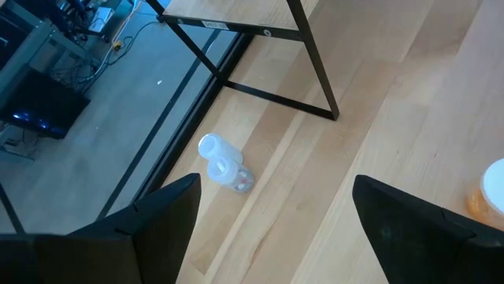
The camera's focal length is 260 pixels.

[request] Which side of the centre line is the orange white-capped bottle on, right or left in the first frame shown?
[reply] Right.
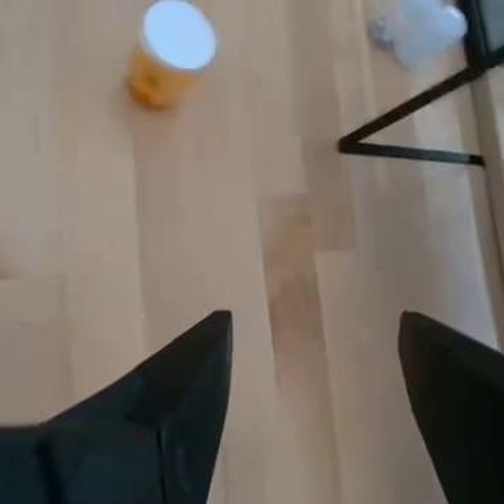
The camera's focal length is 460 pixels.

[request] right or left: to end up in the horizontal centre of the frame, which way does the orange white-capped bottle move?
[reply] Right.
